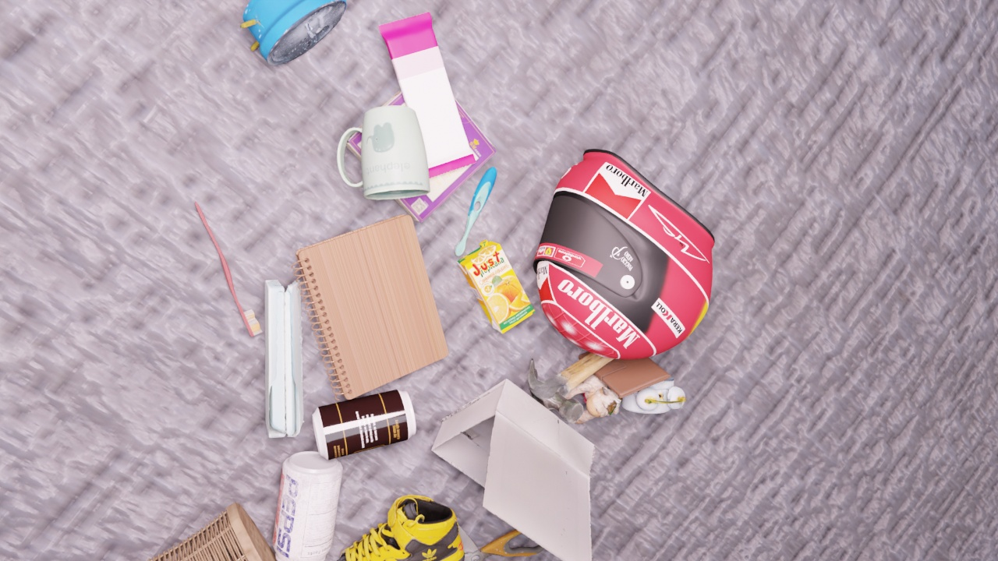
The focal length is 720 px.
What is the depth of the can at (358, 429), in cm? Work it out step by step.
Edges: (314, 437), (414, 414)
Actual size across the view ≈ 13.9 cm
Size in pixels = √((414 − 314)² + (437 − 414)²) = 103 px
Distance from the camera = focal length × actual size / size in pixels = 720 × 13.9 / 103 = 97.2 cm
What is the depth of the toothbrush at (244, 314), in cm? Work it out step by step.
Edges: (194, 204), (259, 334)
Actual size across the view ≈ 18.4 cm
Size in pixels = √((259 − 194)² + (334 − 204)²) = 145 px
Distance from the camera = focal length × actual size / size in pixels = 720 × 18.4 / 145 = 91.4 cm
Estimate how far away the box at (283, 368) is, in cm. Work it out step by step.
Edges: (283, 286), (285, 437)
Actual size across the view ≈ 19.4 cm
Size in pixels = √((285 − 283)² + (437 − 286)²) = 151 px
Distance from the camera = focal length × actual size / size in pixels = 720 × 19.4 / 151 = 92.5 cm
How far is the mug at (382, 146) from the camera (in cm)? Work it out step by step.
Edges: (384, 105), (384, 199)
Actual size across the view ≈ 11.6 cm
Size in pixels = 199 − 105 = 94 px
Distance from the camera = focal length × actual size / size in pixels = 720 × 11.6 / 94 = 88.9 cm
